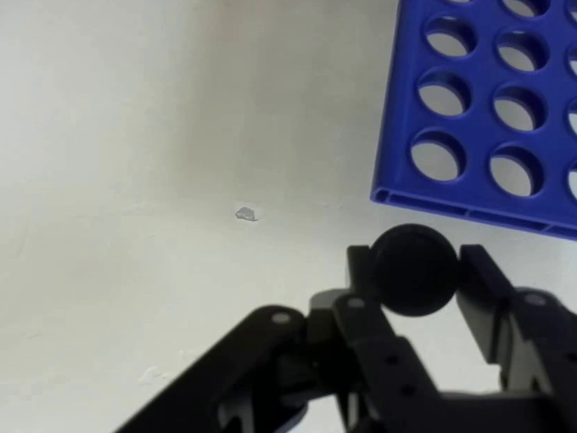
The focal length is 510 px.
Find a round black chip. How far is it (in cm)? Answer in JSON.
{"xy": [414, 271], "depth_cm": 16.8}
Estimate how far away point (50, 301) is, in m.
0.305
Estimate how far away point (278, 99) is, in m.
0.363
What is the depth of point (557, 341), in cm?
10.3
